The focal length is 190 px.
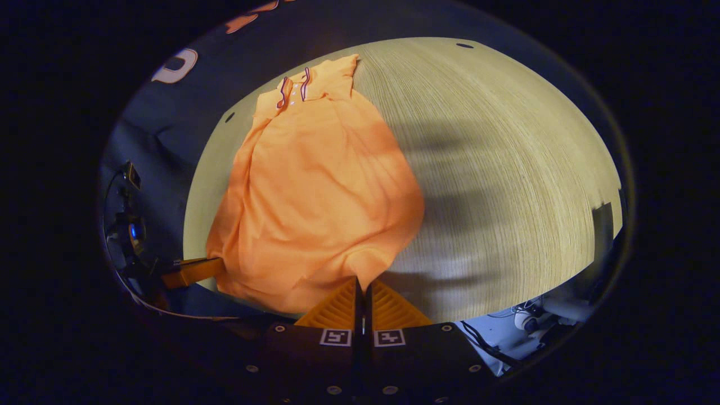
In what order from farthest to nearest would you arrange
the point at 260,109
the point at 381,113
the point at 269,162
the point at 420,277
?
1. the point at 260,109
2. the point at 269,162
3. the point at 381,113
4. the point at 420,277

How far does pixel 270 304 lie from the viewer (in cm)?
16.6

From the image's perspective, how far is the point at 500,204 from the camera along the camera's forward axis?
13.1 centimetres

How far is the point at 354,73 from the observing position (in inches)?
10.23

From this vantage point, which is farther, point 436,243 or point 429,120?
point 429,120

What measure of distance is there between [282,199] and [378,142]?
131 mm

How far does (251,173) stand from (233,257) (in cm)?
14.2

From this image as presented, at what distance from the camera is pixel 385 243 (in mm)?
149

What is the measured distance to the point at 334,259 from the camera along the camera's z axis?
15.7 cm

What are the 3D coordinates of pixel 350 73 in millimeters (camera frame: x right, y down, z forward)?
(-18, -276, 243)

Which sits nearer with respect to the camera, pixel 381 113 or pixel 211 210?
pixel 381 113

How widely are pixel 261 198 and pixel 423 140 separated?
209 millimetres

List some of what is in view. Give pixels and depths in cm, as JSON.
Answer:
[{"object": "shirt", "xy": [315, 191], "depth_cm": 18.7}, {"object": "table", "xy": [506, 169], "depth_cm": 13.5}]

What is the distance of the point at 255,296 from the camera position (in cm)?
17.3

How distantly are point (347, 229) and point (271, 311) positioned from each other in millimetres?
160

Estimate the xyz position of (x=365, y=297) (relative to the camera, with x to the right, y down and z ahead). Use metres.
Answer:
(0.003, 0.076, 0.119)

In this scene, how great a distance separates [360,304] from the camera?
0.348 ft

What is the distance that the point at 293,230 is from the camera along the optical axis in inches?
7.09
